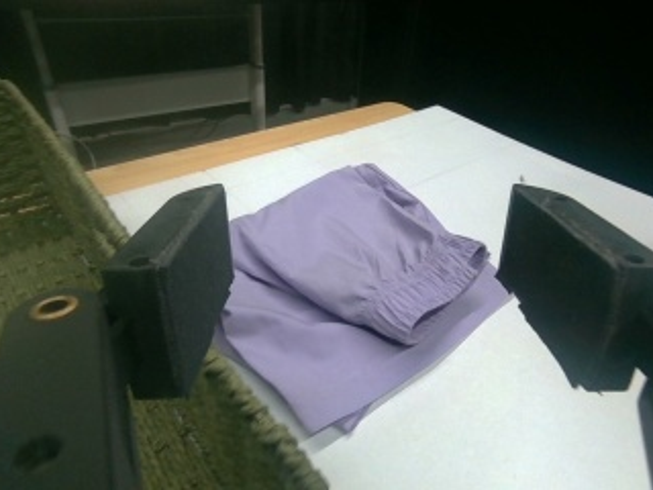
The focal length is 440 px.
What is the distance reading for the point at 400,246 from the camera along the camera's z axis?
365 mm

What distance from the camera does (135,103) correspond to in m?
1.672

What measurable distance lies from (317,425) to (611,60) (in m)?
0.812

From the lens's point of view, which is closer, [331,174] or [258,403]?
[258,403]

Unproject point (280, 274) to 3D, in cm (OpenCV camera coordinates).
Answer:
(-3.3, 2.2, 32.7)

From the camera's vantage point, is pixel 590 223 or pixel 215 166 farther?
pixel 215 166

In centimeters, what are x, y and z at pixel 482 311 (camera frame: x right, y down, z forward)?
(12.1, 5.1, 33.7)

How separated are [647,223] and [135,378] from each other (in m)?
0.538

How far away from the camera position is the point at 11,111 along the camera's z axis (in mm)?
338

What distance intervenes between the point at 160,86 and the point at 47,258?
152.9cm

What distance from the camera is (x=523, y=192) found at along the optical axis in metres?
0.099

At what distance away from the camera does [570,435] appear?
259 millimetres

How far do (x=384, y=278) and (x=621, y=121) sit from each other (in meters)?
0.668

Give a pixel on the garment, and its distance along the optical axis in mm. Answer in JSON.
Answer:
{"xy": [352, 276], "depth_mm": 315}

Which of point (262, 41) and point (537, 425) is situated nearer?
point (537, 425)

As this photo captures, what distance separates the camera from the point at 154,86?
1680 mm

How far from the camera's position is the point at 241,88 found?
73.84 inches

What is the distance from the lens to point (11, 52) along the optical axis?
133.7cm
